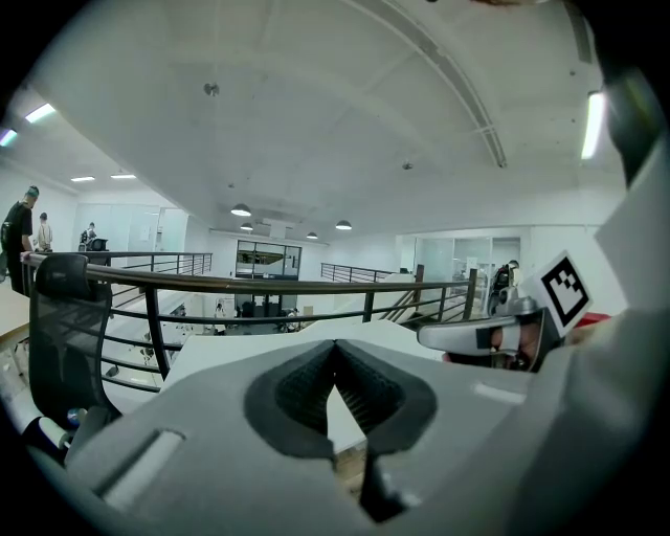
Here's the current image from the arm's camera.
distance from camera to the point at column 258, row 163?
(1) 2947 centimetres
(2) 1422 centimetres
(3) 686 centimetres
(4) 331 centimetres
4

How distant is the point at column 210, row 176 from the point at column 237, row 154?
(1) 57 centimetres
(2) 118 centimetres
2

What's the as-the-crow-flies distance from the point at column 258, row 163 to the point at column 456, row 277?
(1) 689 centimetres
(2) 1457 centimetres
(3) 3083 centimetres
1

